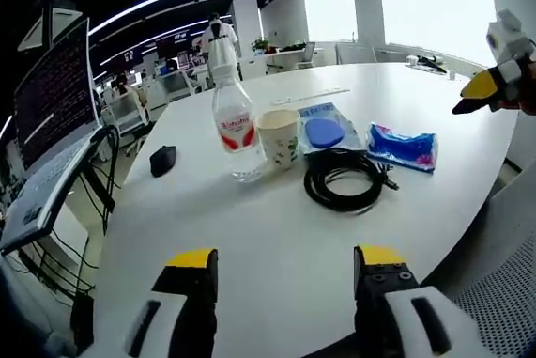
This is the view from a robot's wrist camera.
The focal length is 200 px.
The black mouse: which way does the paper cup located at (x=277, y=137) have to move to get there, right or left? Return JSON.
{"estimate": "left"}
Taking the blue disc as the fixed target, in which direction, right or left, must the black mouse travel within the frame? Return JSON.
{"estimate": "right"}
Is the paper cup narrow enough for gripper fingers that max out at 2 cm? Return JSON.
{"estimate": false}
